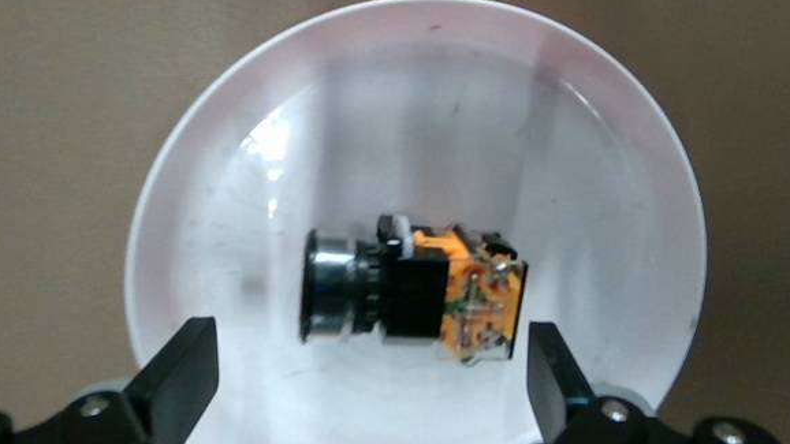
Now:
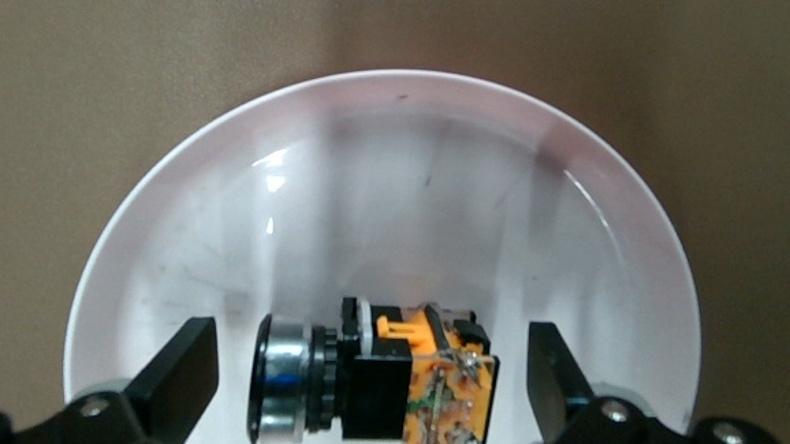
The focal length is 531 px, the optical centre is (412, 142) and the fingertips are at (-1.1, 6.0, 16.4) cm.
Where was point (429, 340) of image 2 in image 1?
[462, 250]
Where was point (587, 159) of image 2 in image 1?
[599, 82]
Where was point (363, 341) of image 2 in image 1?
[404, 245]
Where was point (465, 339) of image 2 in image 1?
[493, 250]
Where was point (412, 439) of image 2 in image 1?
[448, 338]
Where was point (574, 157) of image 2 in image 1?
[587, 81]
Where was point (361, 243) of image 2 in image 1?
[395, 167]
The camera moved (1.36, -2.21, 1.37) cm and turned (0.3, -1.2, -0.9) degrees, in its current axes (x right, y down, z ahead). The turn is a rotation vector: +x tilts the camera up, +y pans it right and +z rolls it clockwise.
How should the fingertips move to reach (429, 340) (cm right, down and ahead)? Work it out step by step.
Match in image 1: (462, 250)
Lens distortion: small
Without the rotation = (462, 250) rotated by (-0.3, 1.2, 0.9) degrees = (472, 254)
Shift in y = 254 - 340 = -86 px
Pixels from centre = 254 - 142 = 112 px
Depth = (focal length · move down - pixels from centre · move ahead) / shift = (531 · (-2.21) - 112 · 1.37) / (-86) = (-1173.51 - 153.44) / (-86) = -1326.95 / (-86) = 15.4 cm
Right of the camera = (x - centre x) · depth / focal length = (429 - 412) · 15.4 / 531 = 0.5 cm
Down from the camera = (y - centre y) · depth / focal length = (340 - 142) · 15.4 / 531 = 5.7 cm
Offset = (right, down, depth) - fingertips = (0.5, 5.7, 15.4) - (-1.1, 6.0, 16.4) = (1.6, -0.3, -1.0) cm
Between the fingers? yes
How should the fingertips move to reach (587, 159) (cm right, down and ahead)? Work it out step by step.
Match in image 1: (599, 82)
Lens distortion: small
Without the rotation = (599, 82) rotated by (-0.3, 1.2, 0.9) degrees = (612, 87)
Shift in y = 87 - 159 = -72 px
Pixels from centre = 87 - 142 = -55 px
Depth = (focal length · move down - pixels from centre · move ahead) / shift = (531 · (-2.21) - (-55) · 1.37) / (-72) = (-1173.51 - (-75.35)) / (-72) = -1098.16 / (-72) = 15.3 cm
Right of the camera = (x - centre x) · depth / focal length = (587 - 412) · 15.3 / 531 = 5.0 cm
Down from the camera = (y - centre y) · depth / focal length = (159 - 142) · 15.3 / 531 = 0.5 cm
Offset = (right, down, depth) - fingertips = (5.0, 0.5, 15.3) - (-1.1, 6.0, 16.4) = (6.1, -5.5, -1.1) cm
Between the fingers? no
